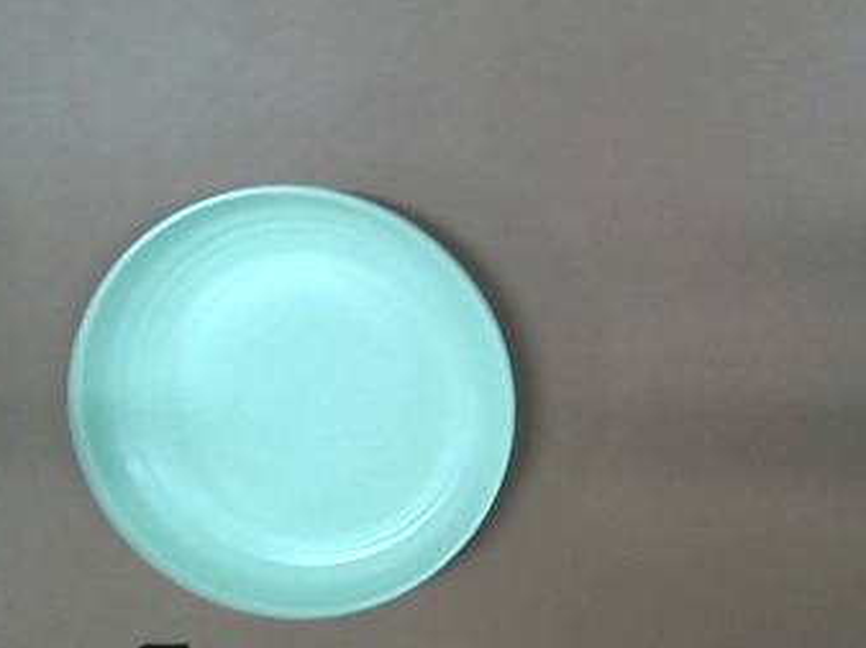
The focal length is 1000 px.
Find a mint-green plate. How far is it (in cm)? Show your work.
Pixel: (293, 405)
Opposite edges: (70, 402), (513, 402)
Size in pixels = 513 - 70 = 443 px
Actual size ≈ 19.9 cm
Distance from the camera = focal length * actual size / size in pixels = 1000 * 19.9 / 443 = 44.9 cm
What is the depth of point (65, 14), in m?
0.44
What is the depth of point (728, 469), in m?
0.47
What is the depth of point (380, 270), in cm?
45.1
